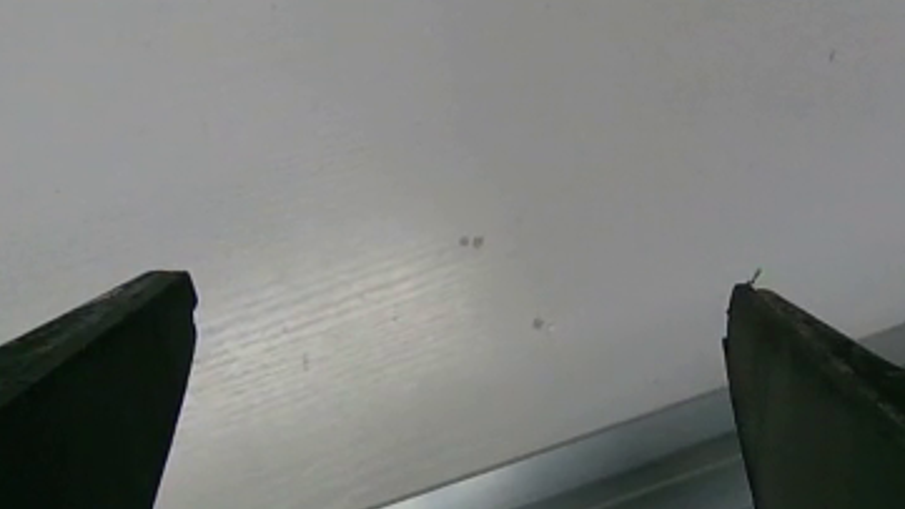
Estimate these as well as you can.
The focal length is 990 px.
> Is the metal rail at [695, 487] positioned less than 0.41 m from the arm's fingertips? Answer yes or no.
Yes
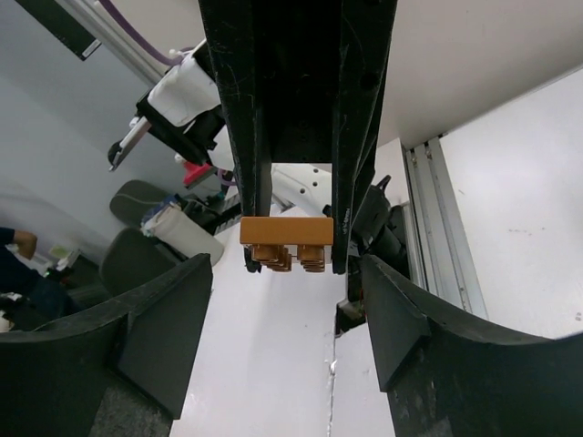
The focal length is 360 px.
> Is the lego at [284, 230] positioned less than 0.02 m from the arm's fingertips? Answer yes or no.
No
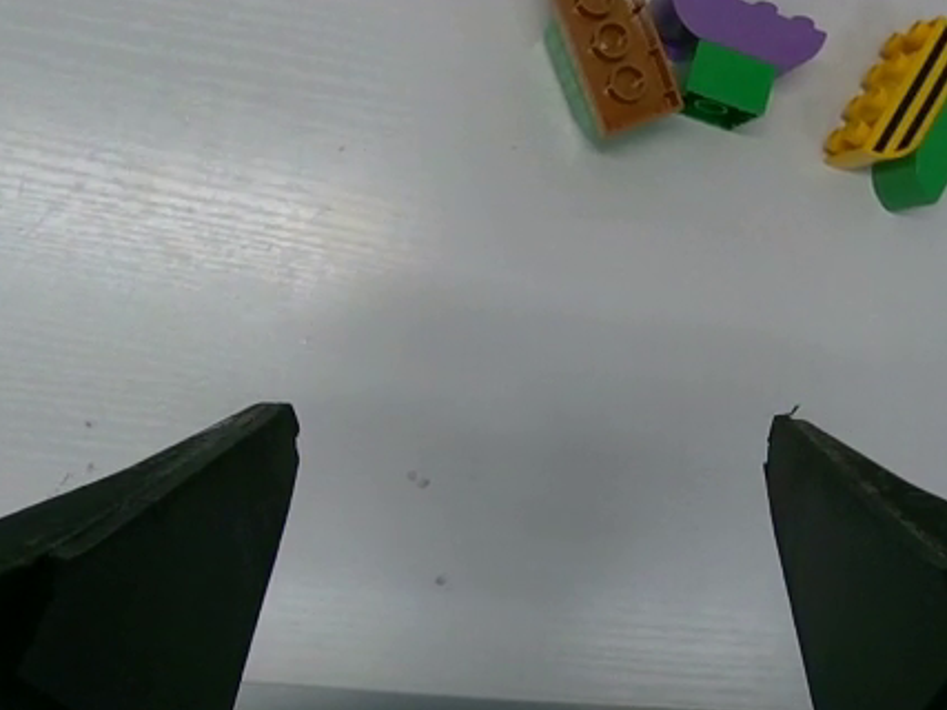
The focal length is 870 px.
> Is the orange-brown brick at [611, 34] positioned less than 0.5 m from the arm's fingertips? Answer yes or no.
Yes
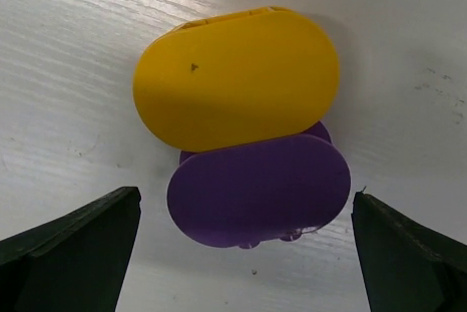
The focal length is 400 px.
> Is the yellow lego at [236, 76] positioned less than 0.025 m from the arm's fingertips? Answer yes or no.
No
